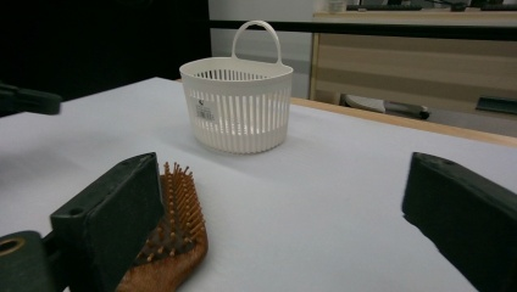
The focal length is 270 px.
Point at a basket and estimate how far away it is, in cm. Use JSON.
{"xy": [237, 104], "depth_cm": 31.6}
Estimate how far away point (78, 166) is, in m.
0.334
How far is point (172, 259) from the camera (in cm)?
19.2
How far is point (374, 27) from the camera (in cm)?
102.3
